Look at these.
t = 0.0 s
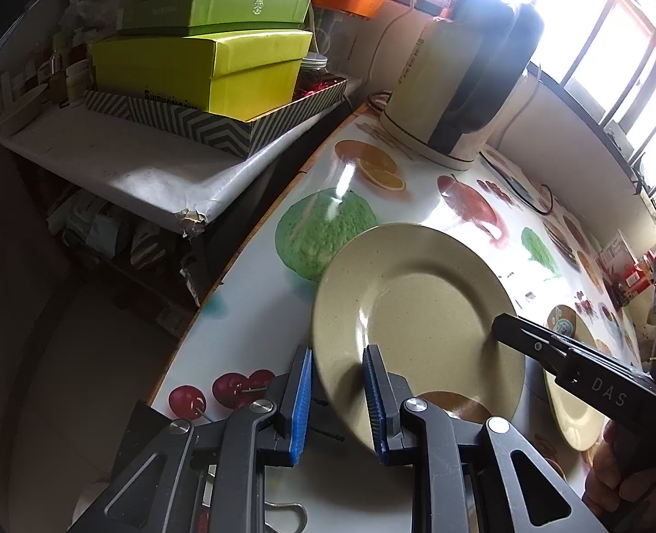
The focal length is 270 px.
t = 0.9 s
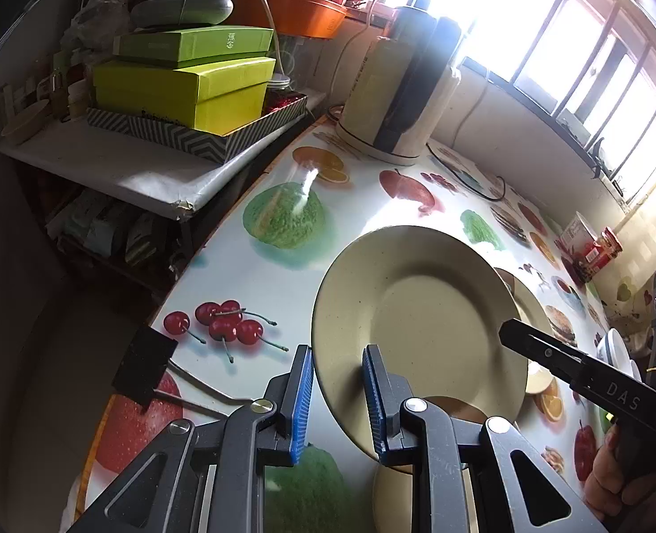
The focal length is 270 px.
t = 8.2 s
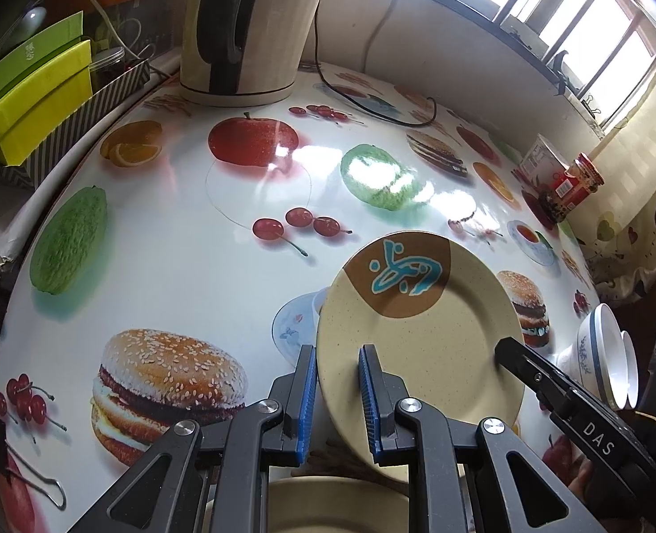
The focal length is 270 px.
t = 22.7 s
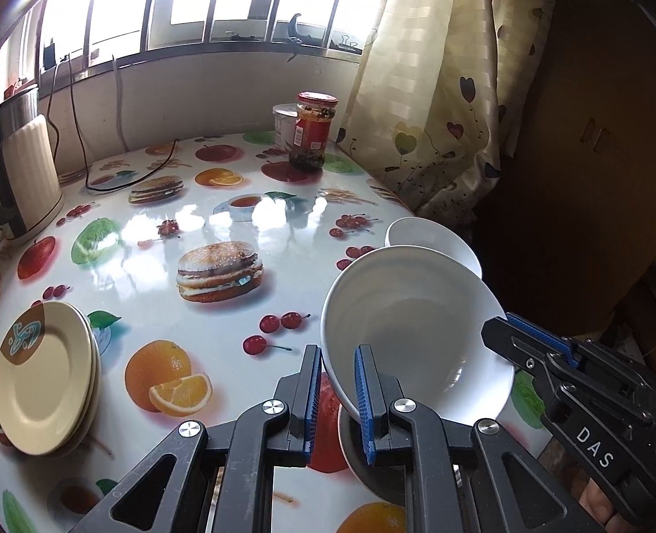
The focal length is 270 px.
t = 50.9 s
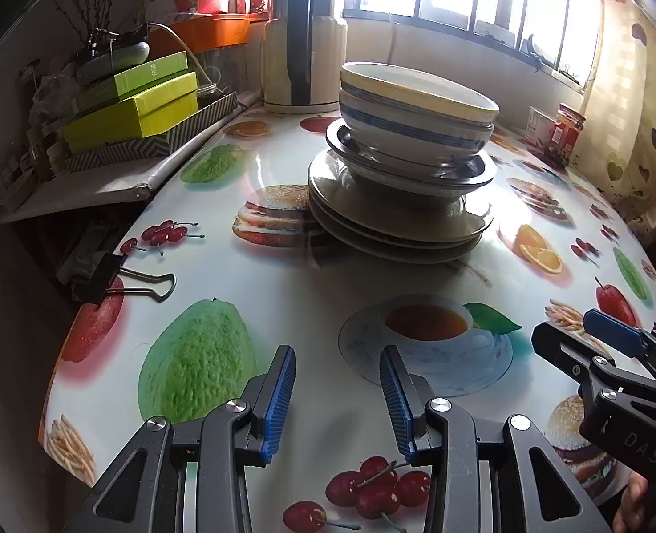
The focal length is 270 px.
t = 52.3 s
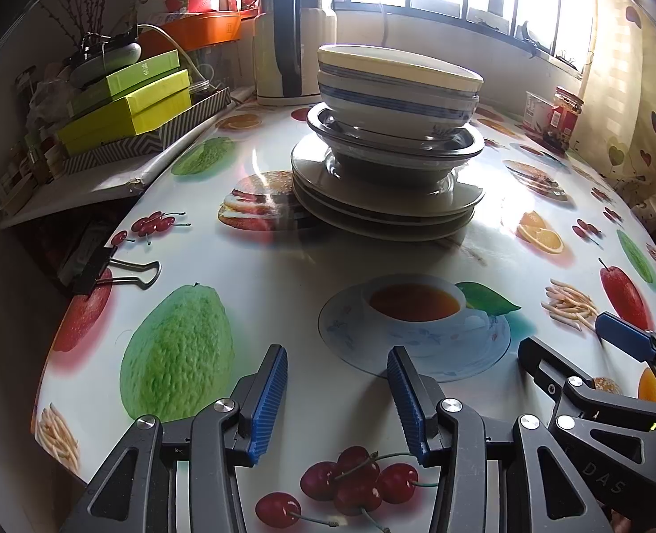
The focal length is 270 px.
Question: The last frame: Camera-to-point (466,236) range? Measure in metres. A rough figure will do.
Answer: About 0.18 m from the camera.

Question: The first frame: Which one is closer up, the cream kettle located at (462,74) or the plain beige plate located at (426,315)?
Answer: It's the plain beige plate.

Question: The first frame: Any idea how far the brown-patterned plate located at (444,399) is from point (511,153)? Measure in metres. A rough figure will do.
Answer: I get 0.58 m.

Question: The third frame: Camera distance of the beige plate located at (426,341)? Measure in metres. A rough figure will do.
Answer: I'd estimate 0.15 m.

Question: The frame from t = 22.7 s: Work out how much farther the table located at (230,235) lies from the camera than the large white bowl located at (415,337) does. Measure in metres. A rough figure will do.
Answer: 0.16 m more distance.

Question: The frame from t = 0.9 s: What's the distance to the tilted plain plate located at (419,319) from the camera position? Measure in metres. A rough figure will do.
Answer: Estimated at 0.15 m.

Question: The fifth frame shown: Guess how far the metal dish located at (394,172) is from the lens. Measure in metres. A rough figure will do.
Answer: That's 0.15 m.

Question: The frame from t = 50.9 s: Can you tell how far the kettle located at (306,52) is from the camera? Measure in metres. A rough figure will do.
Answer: Approximately 0.29 m.

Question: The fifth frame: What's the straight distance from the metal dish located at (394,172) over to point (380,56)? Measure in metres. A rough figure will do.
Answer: Around 0.59 m.

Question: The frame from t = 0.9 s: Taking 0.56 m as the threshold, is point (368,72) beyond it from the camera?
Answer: nope

